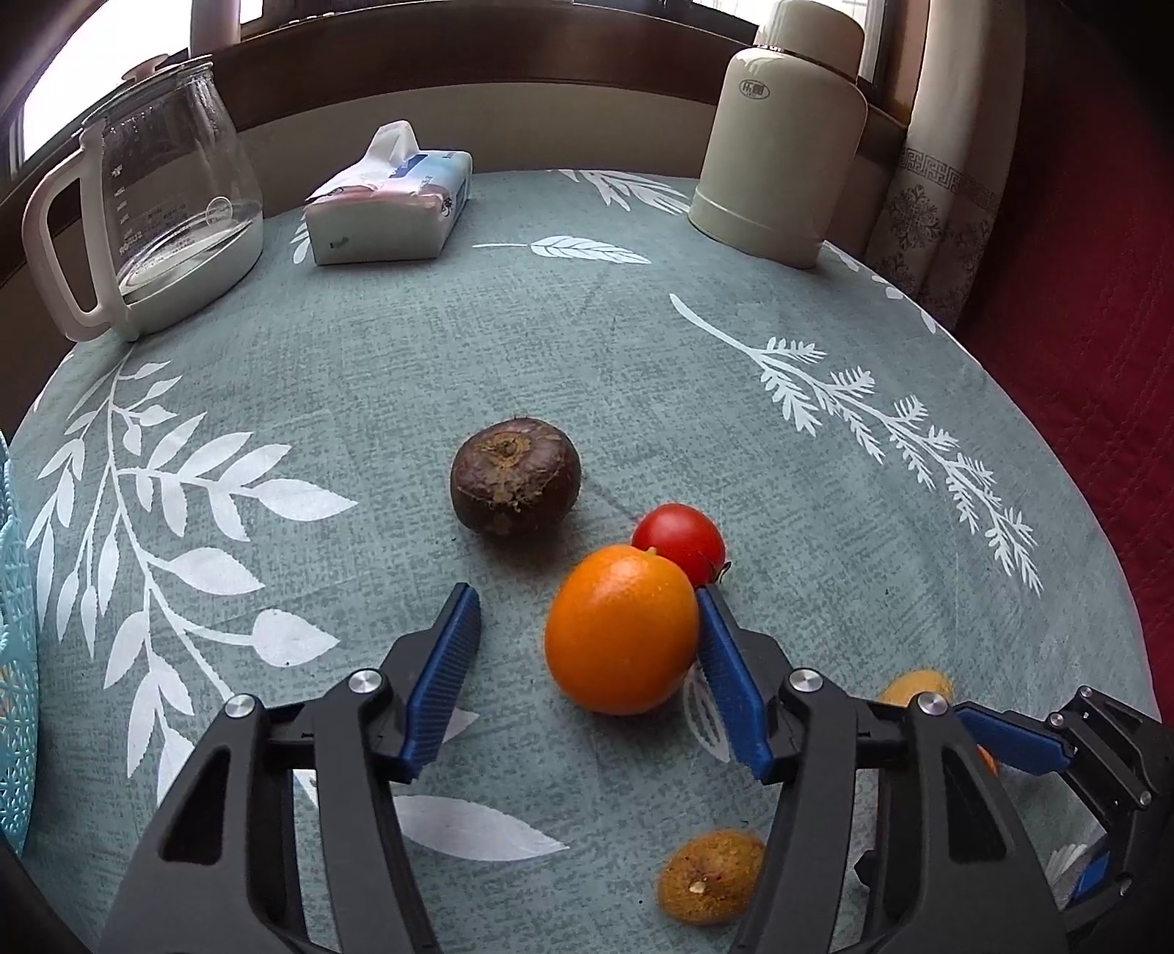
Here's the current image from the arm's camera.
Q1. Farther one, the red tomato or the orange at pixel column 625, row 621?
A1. the red tomato

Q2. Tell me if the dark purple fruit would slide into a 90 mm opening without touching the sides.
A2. yes

